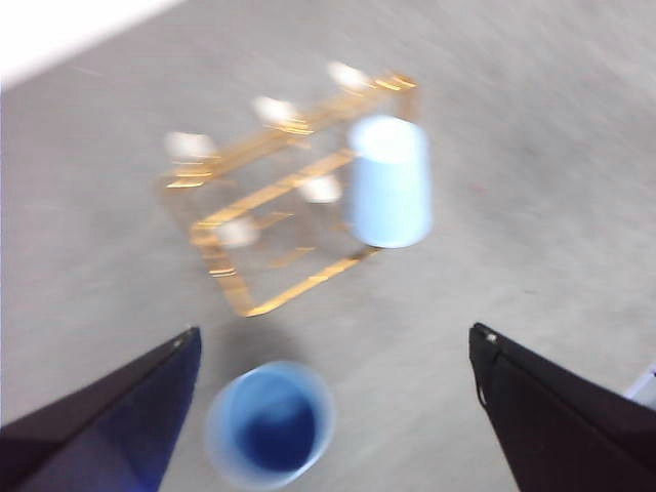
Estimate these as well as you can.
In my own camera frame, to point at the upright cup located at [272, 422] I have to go down.
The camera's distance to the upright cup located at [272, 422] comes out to 40.2 cm.
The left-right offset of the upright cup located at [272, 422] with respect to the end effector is 5.5 cm to the left.
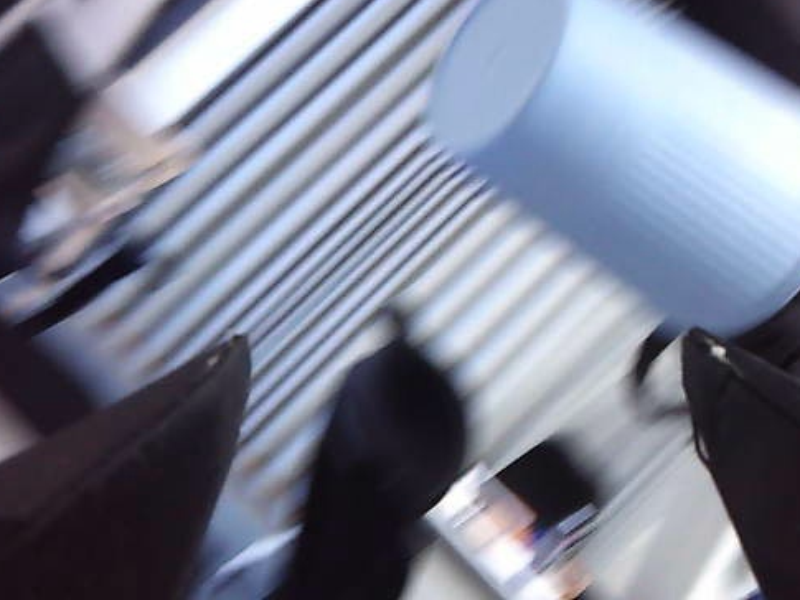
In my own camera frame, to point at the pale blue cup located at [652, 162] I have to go up.
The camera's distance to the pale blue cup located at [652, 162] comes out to 19.5 cm.
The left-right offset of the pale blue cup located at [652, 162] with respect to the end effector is 4.9 cm to the right.
